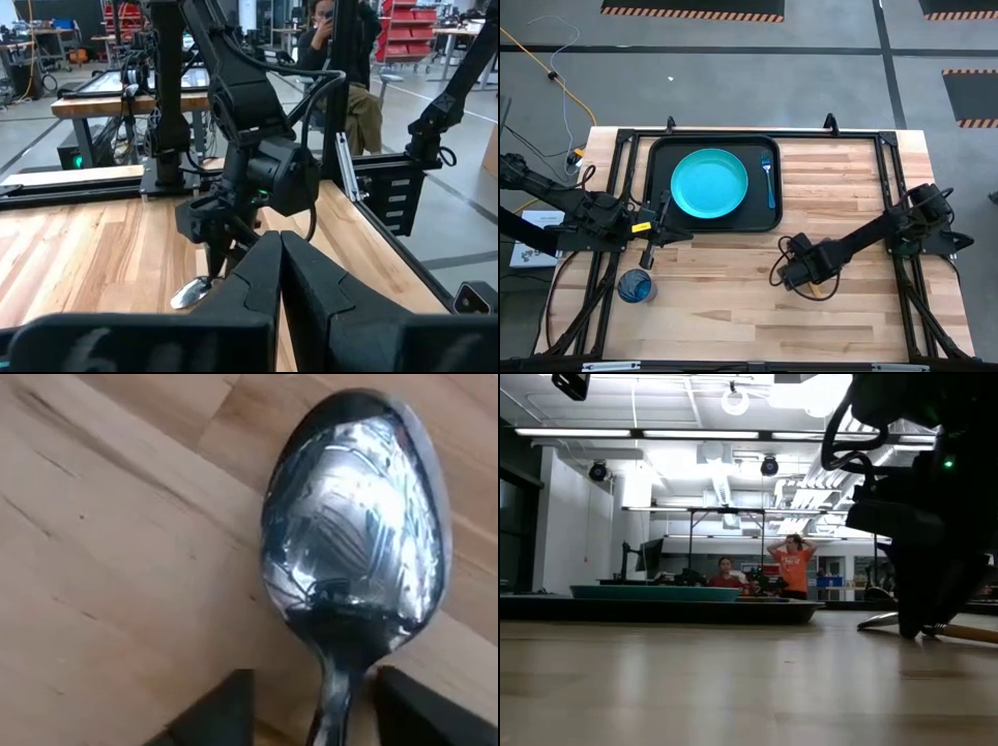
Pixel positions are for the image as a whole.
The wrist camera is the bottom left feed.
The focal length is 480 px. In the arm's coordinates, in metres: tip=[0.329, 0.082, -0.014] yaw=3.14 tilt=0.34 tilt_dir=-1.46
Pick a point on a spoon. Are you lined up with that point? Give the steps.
Spoon: at (351, 532)
Where the gripper would land: (320, 687)
Error right in the image ≈ 0.004 m
Error up in the image ≈ 0.032 m
Image right, in the arm's axes = (cos(yaw), sin(yaw)) = (cos(3.14), sin(3.14)) = (-1.000, 0.002)
Image up, in the arm's axes = (-sin(yaw), cos(yaw)) = (-0.002, -1.000)
Move = error right × image right + error up × image up = 0.004 × (-1.000, 0.002) + 0.032 × (-0.002, -1.000) = (-0.004, -0.032) m
Goal = tip + move = (0.329, 0.082) + (-0.004, -0.032) = (0.325, 0.050) m
Length of the move = √((-0.004)² + (-0.032)²) = 0.032 m
Lined up (within 0.02 m)? 0.032 ≥ 0.02, so no
